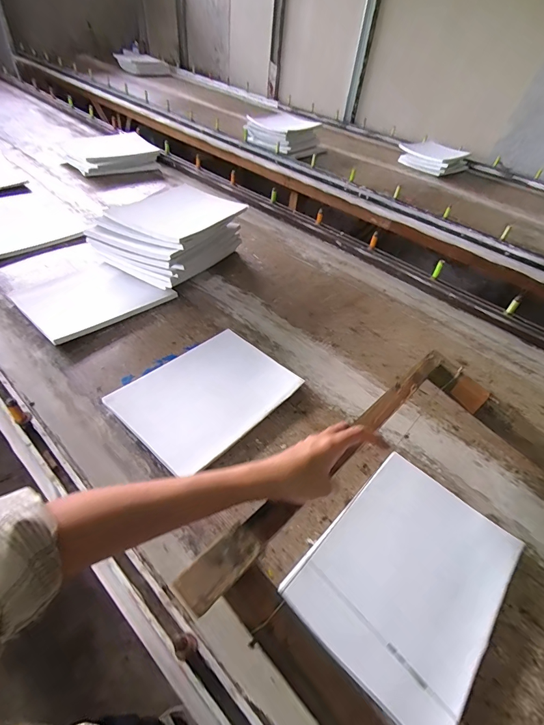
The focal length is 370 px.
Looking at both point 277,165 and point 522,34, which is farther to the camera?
point 522,34

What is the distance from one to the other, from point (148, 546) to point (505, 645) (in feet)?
1.441

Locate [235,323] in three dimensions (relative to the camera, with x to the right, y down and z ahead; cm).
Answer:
(-7.8, -8.5, 79.2)

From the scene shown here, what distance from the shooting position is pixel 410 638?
1.327 feet

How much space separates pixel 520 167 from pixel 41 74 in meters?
2.664

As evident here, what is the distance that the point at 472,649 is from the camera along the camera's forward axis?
1.315ft

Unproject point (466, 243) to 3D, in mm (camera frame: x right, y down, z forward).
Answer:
(639, -389, 1198)

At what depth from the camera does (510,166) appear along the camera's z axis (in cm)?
196.9

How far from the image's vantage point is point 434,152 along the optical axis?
173.7cm

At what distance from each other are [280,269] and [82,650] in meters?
1.212

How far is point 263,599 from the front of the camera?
0.294m

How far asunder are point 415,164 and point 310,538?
1792 mm

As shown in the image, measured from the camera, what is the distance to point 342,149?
1.886m

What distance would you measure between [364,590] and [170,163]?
5.000 feet

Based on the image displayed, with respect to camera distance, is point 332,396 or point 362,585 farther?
point 332,396

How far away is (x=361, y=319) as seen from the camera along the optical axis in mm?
832

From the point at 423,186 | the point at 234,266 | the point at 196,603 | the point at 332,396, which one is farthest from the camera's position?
the point at 423,186

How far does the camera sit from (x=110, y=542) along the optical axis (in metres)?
0.314

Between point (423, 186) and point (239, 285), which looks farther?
point (423, 186)

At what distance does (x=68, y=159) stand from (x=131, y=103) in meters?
1.039

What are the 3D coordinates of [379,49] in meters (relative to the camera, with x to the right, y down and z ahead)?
(0.654, -1.902, 2.217)

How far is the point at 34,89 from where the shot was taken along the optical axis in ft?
6.560

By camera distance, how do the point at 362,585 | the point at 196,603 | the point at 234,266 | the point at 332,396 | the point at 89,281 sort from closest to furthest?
the point at 196,603
the point at 362,585
the point at 332,396
the point at 89,281
the point at 234,266
